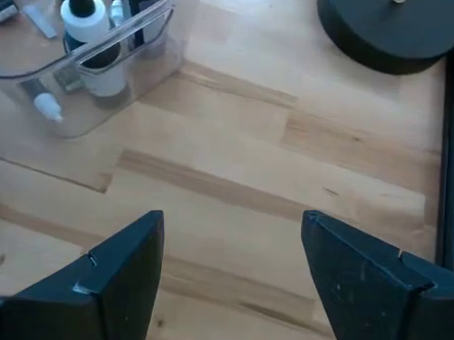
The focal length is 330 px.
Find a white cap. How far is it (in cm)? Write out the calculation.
Pixel: (86, 29)
Endpoints: (64, 24), (106, 13)
Size in the image = sqrt((106 - 64)**2 + (24 - 13)**2) = 43 px
Physical size ~ 2.6 cm
Distance from the camera = focal length * physical size / size in the image = 330 * 2.6 / 43 = 20.0 cm
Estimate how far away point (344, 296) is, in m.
0.081
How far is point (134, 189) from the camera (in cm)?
27.3
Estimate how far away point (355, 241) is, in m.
0.080
